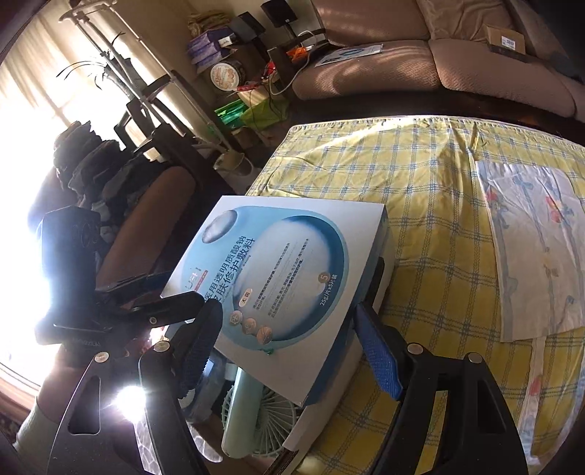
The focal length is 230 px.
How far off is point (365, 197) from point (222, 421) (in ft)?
0.942

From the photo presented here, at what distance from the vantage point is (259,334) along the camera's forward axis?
0.131 meters

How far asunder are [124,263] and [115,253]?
0.053 metres

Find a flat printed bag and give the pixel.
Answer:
(534,249)

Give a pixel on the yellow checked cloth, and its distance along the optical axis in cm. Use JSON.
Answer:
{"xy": [421, 183], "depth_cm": 22.1}

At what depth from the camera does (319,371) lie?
0.337 feet

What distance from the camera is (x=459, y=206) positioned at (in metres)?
0.183

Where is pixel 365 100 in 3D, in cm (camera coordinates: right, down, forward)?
(30.3, -55.2, 70.9)

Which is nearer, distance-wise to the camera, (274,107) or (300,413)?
(300,413)

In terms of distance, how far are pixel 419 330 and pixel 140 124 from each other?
3.864 ft

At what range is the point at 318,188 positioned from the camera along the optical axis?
0.313 m

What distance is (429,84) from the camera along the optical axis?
51.4cm

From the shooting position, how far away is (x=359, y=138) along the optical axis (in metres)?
0.330

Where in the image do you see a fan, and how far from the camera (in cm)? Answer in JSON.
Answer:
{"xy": [256, 413], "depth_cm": 13.9}

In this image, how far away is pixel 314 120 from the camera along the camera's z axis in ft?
3.086

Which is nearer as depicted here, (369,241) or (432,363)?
(432,363)

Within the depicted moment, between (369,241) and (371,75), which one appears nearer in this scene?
(369,241)

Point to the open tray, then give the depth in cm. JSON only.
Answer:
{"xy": [329, 413], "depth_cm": 13.2}

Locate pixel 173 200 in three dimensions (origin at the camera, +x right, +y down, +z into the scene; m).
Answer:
(-0.405, -0.152, 0.721)

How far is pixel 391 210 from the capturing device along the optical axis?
9.00 inches

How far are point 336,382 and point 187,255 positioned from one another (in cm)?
18.5
